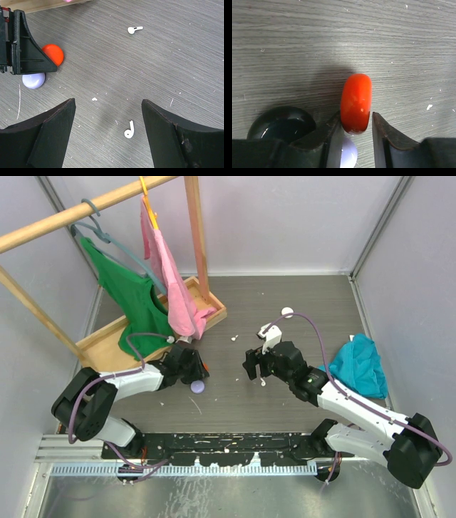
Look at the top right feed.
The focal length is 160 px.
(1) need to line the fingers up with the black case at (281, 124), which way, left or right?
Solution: Left.
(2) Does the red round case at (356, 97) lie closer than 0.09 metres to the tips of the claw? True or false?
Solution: True.
